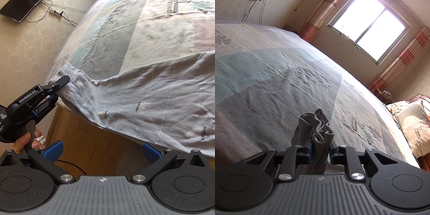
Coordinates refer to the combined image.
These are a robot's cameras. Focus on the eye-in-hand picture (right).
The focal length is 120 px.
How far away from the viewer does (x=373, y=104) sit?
1068mm

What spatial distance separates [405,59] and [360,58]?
3.314ft

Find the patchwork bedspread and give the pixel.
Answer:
(264, 74)

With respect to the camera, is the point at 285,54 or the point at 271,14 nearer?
the point at 285,54

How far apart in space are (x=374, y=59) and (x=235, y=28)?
2.59 metres

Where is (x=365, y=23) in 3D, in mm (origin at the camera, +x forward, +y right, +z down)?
(2139, 945, -1875)

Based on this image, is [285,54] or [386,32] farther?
[386,32]

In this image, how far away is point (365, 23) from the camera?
2.14 m

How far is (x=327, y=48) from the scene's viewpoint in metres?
2.41

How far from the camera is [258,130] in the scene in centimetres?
21.5

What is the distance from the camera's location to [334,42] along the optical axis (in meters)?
2.35

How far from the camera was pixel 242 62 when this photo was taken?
0.32 metres

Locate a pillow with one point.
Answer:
(416, 129)

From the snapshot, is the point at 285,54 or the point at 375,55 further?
the point at 375,55

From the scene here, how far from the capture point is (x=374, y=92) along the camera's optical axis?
2384 millimetres

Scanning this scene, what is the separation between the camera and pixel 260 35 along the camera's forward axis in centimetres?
60.7

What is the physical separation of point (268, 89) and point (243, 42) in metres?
0.33

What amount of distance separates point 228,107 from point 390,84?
2861mm

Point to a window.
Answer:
(369, 28)

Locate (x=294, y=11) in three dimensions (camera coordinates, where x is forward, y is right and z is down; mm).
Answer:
(1874, -551, -1948)

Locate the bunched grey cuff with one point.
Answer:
(317, 130)
